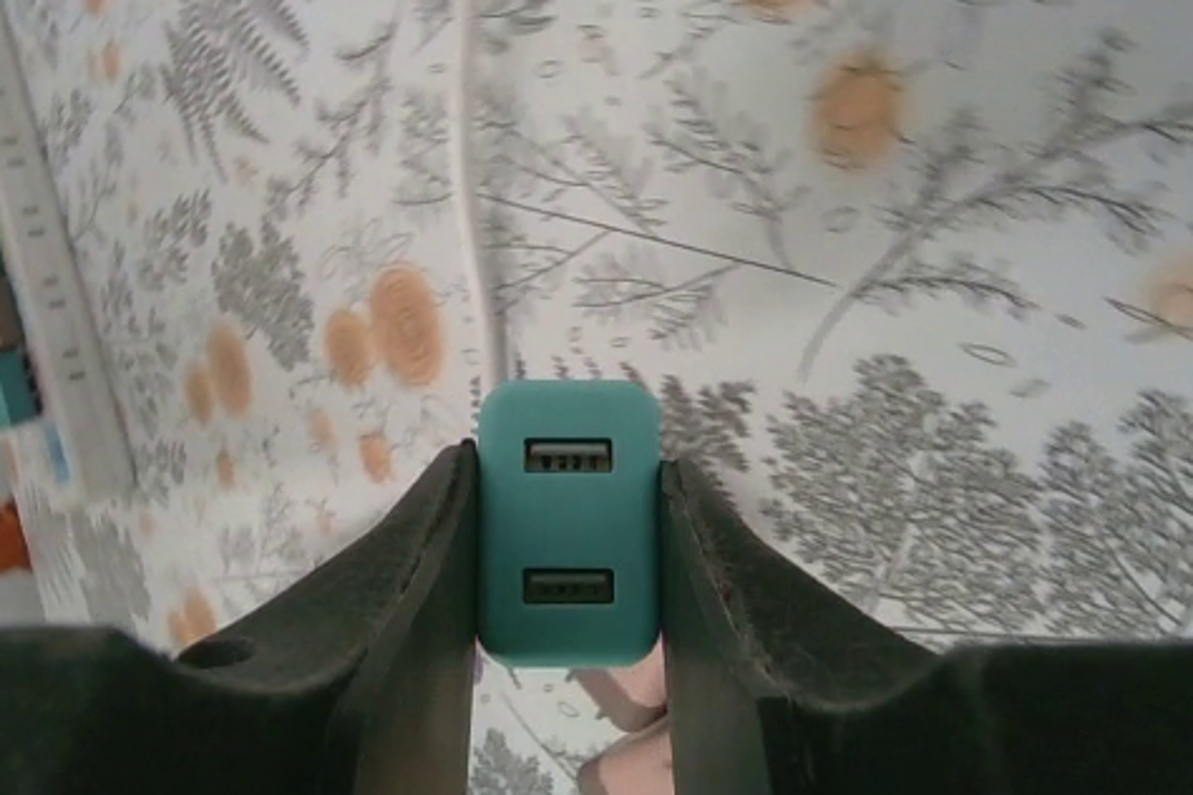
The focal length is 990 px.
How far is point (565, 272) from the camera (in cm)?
26.1
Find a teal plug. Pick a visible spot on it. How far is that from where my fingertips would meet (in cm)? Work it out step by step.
Where the fingertips would meet: pixel (574, 476), depth ~ 14.9 cm
Teal plug: pixel (567, 451), depth ~ 13.7 cm
Forward = object depth - fingertip depth = 13.7 - 14.9 = -1.2 cm
Right of the fingertips ~ -0.1 cm
Down from the fingertips ~ -0.5 cm
Distance = sqrt(forward**2 + right**2 + down**2) = sqrt((-1.2)**2 + (-0.1)**2 + (-0.5)**2) = 1.3 cm
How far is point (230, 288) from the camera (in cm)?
41.6
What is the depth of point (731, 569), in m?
0.097
